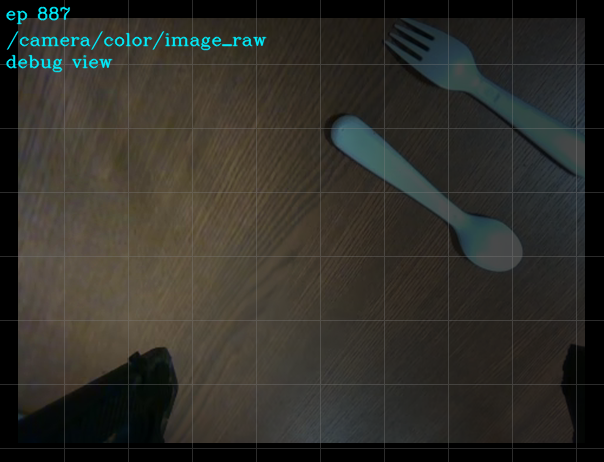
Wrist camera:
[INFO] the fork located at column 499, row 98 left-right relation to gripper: right
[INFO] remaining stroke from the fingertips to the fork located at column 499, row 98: 17.1 centimetres
